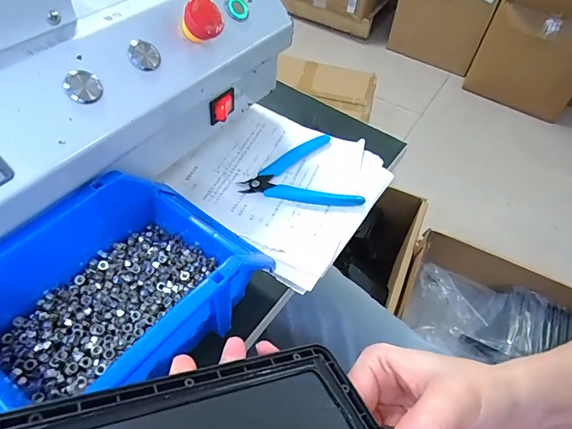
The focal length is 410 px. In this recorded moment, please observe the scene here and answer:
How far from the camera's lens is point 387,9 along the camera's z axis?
2.163 metres

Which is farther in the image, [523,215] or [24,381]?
[523,215]

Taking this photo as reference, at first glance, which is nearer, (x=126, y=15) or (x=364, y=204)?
(x=126, y=15)

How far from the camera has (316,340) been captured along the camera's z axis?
0.444 meters

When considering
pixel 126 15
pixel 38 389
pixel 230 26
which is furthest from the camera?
pixel 230 26

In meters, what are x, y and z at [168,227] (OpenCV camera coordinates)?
(-0.098, 0.011, 0.339)

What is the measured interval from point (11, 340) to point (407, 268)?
82.5 centimetres

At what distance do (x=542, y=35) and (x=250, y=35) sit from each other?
187.8 centimetres

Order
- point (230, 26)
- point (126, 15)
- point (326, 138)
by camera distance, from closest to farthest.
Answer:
point (126, 15)
point (230, 26)
point (326, 138)

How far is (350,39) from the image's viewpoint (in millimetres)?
2327

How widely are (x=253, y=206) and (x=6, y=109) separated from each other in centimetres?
20.1

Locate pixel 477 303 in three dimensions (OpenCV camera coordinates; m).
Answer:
(0.454, 0.211, 0.971)

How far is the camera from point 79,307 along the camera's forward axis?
28.4 centimetres

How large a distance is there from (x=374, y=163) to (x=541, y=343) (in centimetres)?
78.7

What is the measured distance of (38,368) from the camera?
9.78 inches

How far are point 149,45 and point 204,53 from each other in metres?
0.043

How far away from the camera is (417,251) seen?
94.2 cm

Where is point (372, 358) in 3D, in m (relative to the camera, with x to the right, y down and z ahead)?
(0.051, 0.084, 0.239)

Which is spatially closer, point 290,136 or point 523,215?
point 290,136

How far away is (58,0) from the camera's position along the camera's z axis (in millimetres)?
255

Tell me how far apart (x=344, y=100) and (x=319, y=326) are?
3.289 ft

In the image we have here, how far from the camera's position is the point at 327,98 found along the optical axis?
4.304ft

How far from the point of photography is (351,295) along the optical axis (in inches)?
19.02
